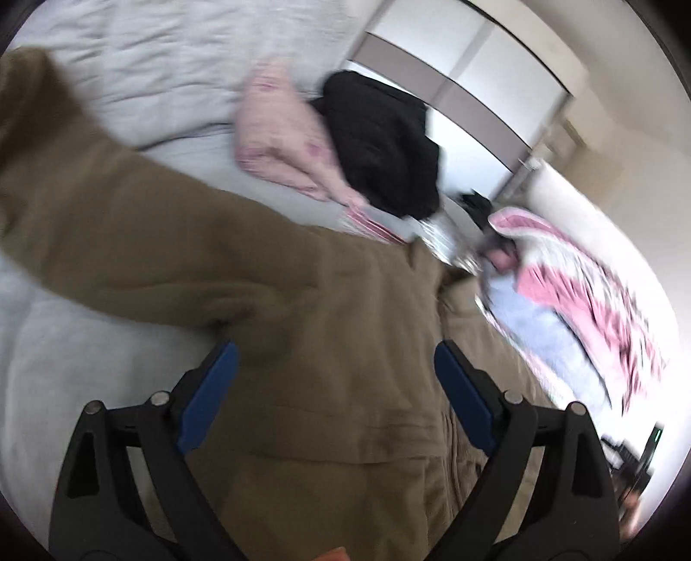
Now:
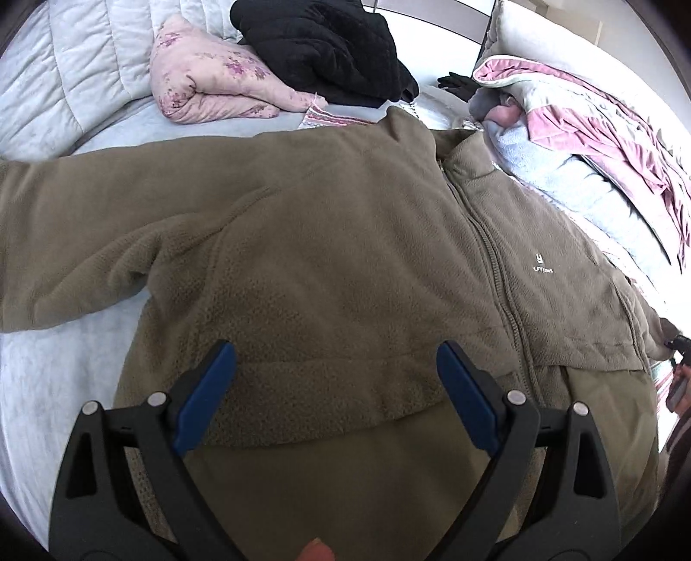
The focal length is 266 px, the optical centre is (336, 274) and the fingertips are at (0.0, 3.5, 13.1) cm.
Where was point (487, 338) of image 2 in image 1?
[429, 432]
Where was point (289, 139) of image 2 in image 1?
[337, 243]
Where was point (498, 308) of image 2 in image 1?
[442, 415]
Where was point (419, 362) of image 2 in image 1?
[384, 435]
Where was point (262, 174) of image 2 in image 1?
[311, 267]
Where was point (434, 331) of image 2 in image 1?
[398, 419]
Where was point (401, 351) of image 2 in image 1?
[377, 426]
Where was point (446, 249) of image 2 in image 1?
[419, 367]
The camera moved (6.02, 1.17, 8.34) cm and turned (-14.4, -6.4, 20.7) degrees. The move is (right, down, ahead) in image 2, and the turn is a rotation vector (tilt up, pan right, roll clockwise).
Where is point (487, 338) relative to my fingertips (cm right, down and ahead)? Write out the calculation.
In image 1: (429, 432)
Lens distortion: too large to triangulate
Depth ~ 16.4 cm
Right of the camera ~ 10.8 cm
Down from the camera ~ 4.5 cm
Offset = (right, down, depth) - fingertips = (10.8, 4.5, 16.4) - (0.0, 3.5, 13.1) = (10.8, 1.0, 3.3) cm
Between the fingers? no
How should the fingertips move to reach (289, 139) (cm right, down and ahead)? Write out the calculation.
In image 1: (337, 243)
Lens distortion: too large to triangulate
Depth ~ 24.3 cm
Right of the camera ~ -4.8 cm
Down from the camera ~ -13.8 cm
Offset = (right, down, depth) - fingertips = (-4.8, -13.8, 24.3) - (0.0, 3.5, 13.1) = (-4.8, -17.3, 11.2) cm
Between the fingers? no
